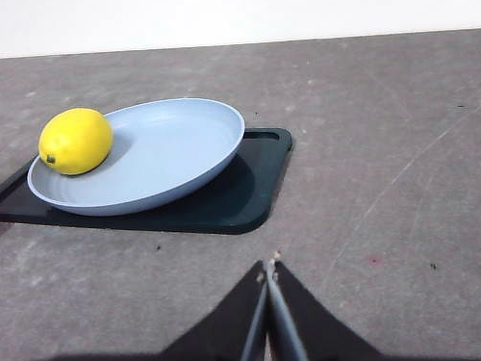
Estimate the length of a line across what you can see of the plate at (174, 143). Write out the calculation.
True size ~ 19.1 cm
Edge pixels: (33, 193), (243, 123)
Size in pixels = sqrt((243 - 33)**2 + (193 - 123)**2) = 221 px
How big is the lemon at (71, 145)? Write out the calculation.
True size ~ 7.0 cm
Edge pixels: (50, 167), (102, 115)
Size in pixels = sqrt((102 - 50)**2 + (167 - 115)**2) = 74 px
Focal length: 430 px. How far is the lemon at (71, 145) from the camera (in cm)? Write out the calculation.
Distance from the camera = focal length * true size / size in pixels = 430 * 7.0 / 74 = 40.7 cm
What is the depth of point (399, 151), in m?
0.406
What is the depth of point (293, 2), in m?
0.717
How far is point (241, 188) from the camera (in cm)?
37.6
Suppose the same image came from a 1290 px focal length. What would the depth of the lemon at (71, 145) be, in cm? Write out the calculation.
Distance from the camera = focal length * true size / size in pixels = 1290 * 7.0 / 74 = 122.0 cm
